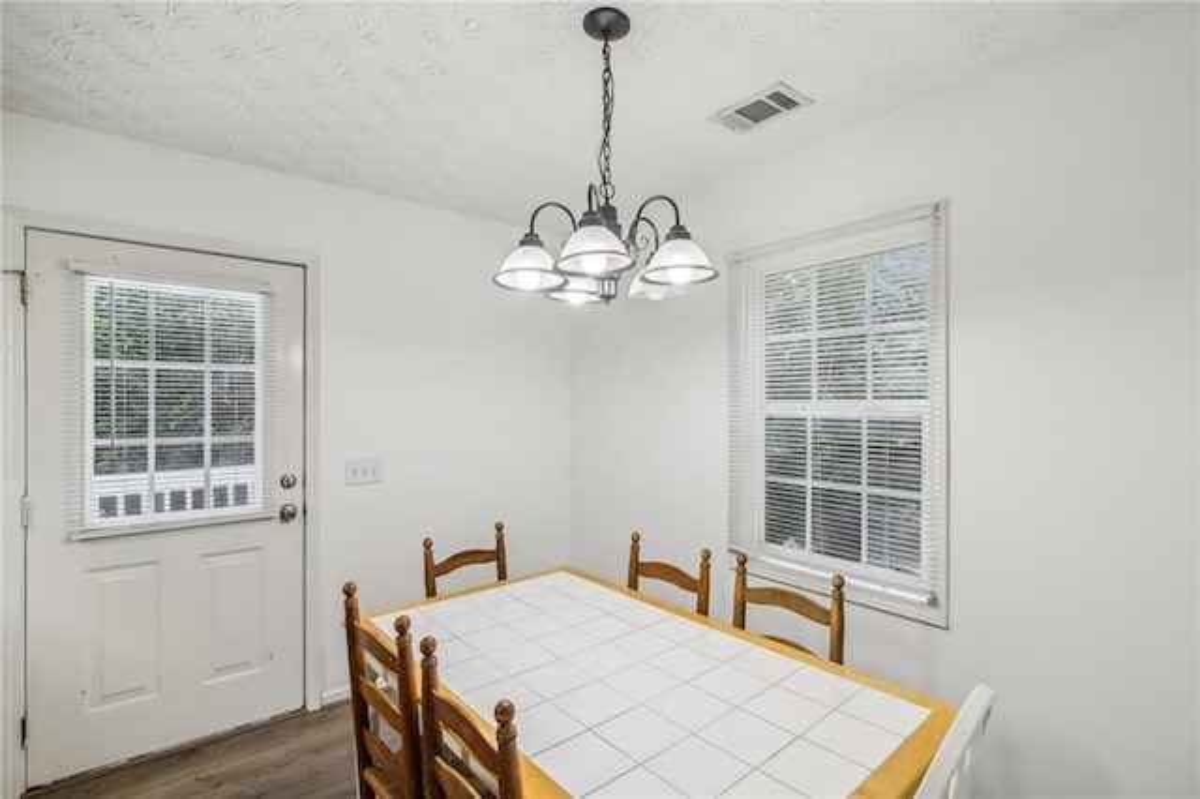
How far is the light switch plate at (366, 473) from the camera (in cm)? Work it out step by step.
Opposite edges: (344, 471), (383, 471)
Actual span ≈ 19.2 cm
Span in pixels = 383 − 344 = 39 px
Focal length ≈ 570 px
Distance = focal length × actual span / span in pixels = 570 × 19.2 / 39 = 280.6 cm
